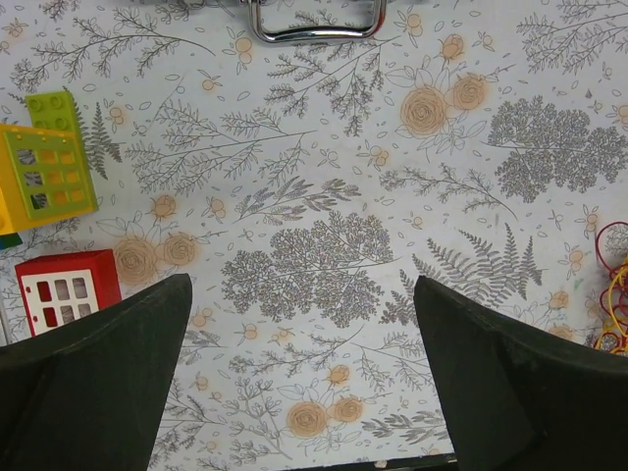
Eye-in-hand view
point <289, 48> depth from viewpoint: 31 centimeters
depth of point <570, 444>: 7 centimeters
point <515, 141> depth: 33 centimeters
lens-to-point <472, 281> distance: 35 centimeters
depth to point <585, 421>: 6 centimeters
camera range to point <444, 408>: 12 centimeters
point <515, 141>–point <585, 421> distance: 32 centimeters
